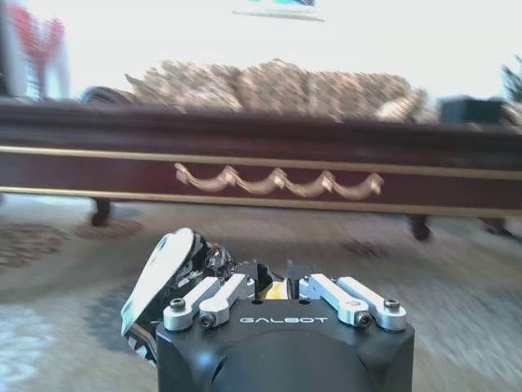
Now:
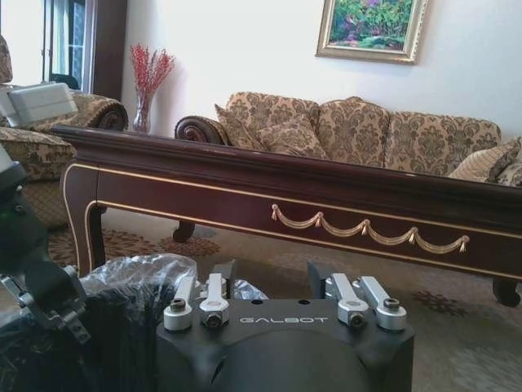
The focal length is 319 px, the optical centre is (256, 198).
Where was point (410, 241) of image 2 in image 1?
[328, 189]
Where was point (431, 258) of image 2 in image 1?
[349, 202]
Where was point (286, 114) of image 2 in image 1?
[204, 79]
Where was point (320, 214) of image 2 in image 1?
[232, 171]
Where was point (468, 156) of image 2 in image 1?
[380, 107]
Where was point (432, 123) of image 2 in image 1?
[348, 79]
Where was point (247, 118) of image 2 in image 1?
[162, 86]
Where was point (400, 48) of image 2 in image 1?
[311, 3]
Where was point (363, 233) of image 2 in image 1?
[280, 187]
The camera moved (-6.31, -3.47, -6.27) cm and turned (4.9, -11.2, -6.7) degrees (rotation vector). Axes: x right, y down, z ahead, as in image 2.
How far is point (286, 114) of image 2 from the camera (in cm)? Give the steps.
Same point in image 1: (204, 79)
Lens distortion: small
Without the rotation = (204, 79) rotated by (-4.9, 11.2, 6.7) degrees = (279, 109)
Disparity in x = 279 - 286 = -7 px, too small to triangulate
Estimated depth ~ 243.6 cm
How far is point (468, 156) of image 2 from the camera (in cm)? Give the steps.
Same point in image 1: (380, 107)
Lens distortion: small
Without the rotation = (380, 107) rotated by (-4.9, 11.2, 6.7) degrees = (465, 148)
Disparity in y = 148 - 156 = -8 px, too small to triangulate
Estimated depth ~ 213.6 cm
